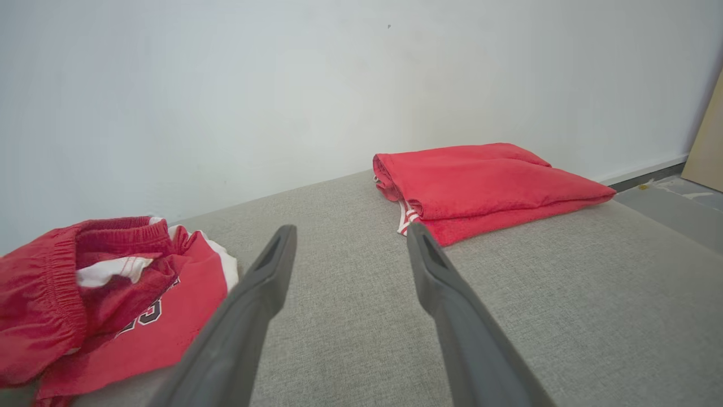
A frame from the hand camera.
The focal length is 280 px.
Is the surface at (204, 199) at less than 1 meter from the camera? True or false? true
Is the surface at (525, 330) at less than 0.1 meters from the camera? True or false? false
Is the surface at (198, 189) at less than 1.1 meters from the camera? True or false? true
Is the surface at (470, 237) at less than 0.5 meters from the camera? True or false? true
